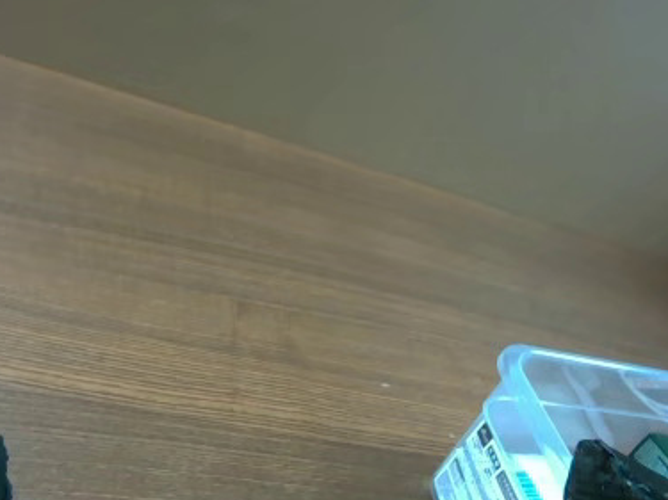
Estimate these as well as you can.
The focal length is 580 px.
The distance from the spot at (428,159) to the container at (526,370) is 0.416 m.
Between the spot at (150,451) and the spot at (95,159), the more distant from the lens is the spot at (95,159).
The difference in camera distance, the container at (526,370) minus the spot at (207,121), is -0.303 m.
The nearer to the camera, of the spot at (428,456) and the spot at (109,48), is the spot at (428,456).
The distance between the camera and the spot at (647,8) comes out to 0.598 m.
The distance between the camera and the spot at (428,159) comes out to 0.669 m.
